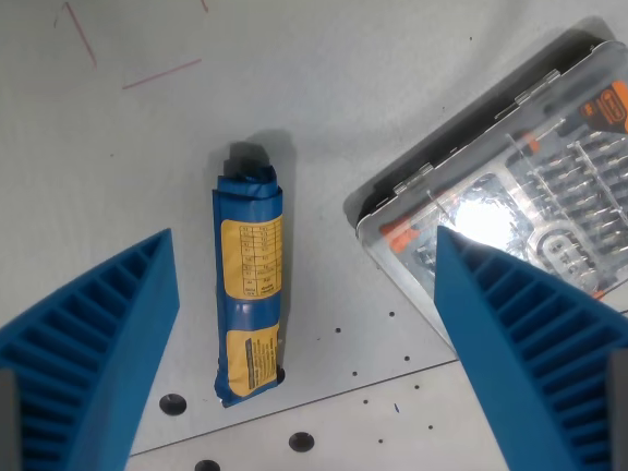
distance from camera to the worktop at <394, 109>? The camera is 14.3 in from the worktop at <394, 109>.
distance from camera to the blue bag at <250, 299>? The camera is 14.9 in from the blue bag at <250, 299>.
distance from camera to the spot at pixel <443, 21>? The camera is 13.6 in from the spot at pixel <443, 21>.
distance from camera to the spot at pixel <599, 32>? The camera is 13.8 in from the spot at pixel <599, 32>.
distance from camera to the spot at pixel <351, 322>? The camera is 16.6 in from the spot at pixel <351, 322>.
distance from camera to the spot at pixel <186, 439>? The camera is 18.1 in from the spot at pixel <186, 439>.
